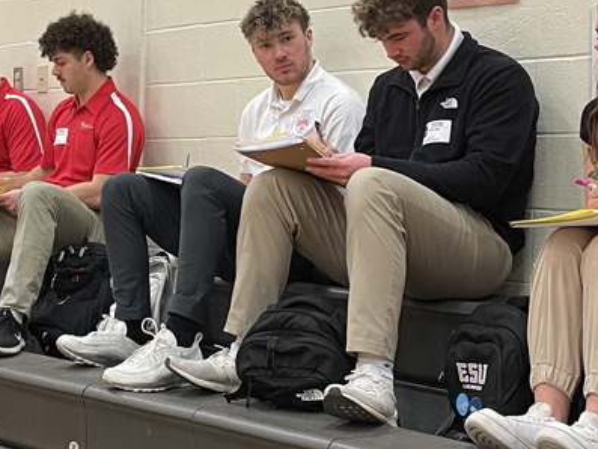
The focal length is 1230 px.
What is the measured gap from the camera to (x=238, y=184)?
9.75 ft

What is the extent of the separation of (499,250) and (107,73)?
5.99 feet

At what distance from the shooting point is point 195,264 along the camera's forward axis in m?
2.82

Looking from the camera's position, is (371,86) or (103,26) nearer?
(371,86)

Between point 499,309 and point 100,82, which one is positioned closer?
point 499,309

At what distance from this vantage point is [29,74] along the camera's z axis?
14.8 ft

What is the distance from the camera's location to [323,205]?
2690mm

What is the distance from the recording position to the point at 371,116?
302 cm

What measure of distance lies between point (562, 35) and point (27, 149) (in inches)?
79.5

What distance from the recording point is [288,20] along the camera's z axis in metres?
3.19

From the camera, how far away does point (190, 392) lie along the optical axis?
268 centimetres

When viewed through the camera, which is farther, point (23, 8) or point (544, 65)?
point (23, 8)

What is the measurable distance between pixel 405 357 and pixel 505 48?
32.9 inches

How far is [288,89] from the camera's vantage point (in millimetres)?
3278

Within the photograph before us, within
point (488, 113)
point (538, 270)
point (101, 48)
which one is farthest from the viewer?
point (101, 48)

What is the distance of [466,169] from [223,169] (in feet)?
4.21

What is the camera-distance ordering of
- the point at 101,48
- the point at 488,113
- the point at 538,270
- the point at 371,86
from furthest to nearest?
the point at 101,48 → the point at 371,86 → the point at 488,113 → the point at 538,270

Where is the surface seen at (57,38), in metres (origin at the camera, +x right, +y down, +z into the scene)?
(-0.75, -0.58, 3.80)

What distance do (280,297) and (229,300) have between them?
0.39 m

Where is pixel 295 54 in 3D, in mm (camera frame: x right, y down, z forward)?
(-9, -441, 3210)

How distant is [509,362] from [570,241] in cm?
25

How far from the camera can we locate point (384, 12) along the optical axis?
2.77 m

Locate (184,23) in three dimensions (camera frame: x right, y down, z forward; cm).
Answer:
(-37, -64, 391)
